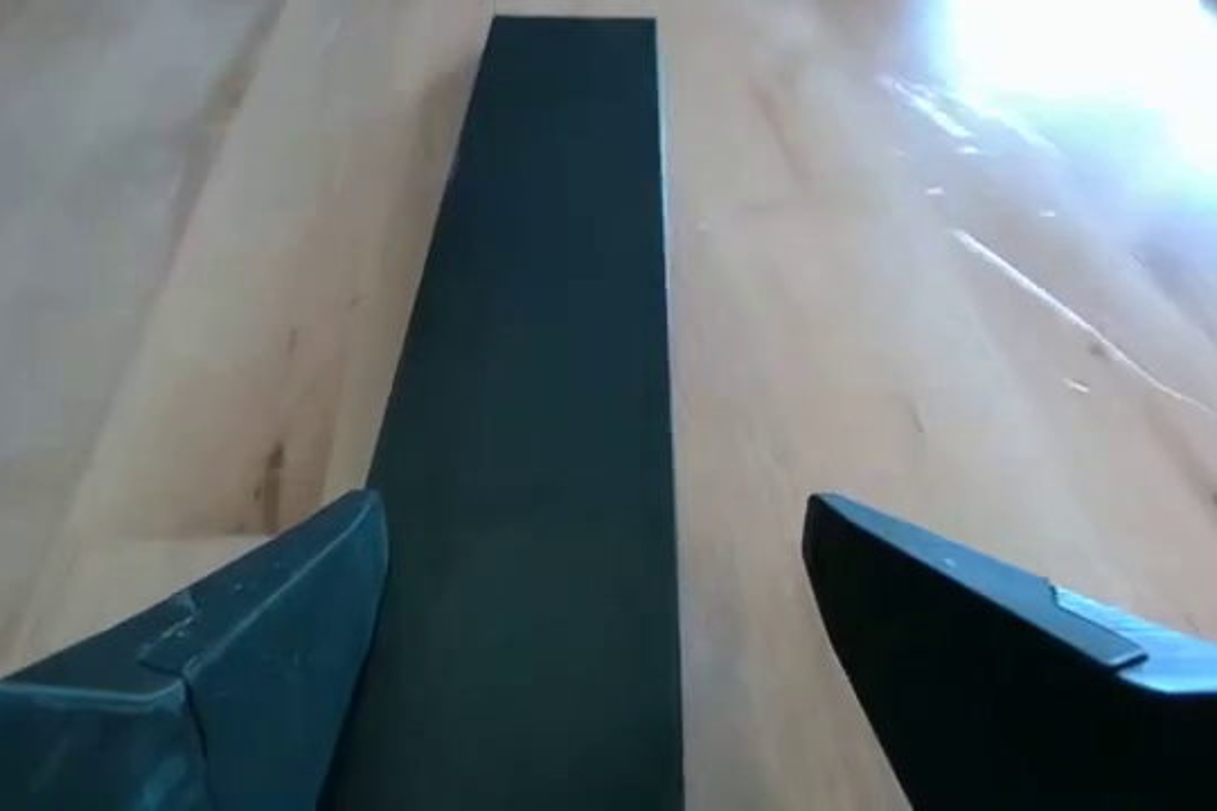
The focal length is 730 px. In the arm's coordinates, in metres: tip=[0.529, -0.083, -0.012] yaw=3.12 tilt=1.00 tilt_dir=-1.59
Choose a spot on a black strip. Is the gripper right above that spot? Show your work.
Black strip: pixel (519, 706)
Where the gripper would land: (598, 531)
Error right in the image ≈ -0.011 m
Error up in the image ≈ -0.026 m
Image right, in the arm's axes = (cos(yaw), sin(yaw)) = (cos(3.12), sin(3.12)) = (-1.000, 0.022)
Image up, in the arm's axes = (-sin(yaw), cos(yaw)) = (-0.022, -1.000)
Move = error right × image right + error up × image up = -0.011 × (-1.000, 0.022) + (-0.026) × (-0.022, -1.000) = (0.012, 0.026) m
New position = tip + move = (0.529, -0.083) + (0.012, 0.026) = (0.541, -0.057) m
Distance to move = √(0.012² + 0.026²) = 0.029 m
Lined up (within 0.02 m)? 0.029 ≥ 0.02, so no
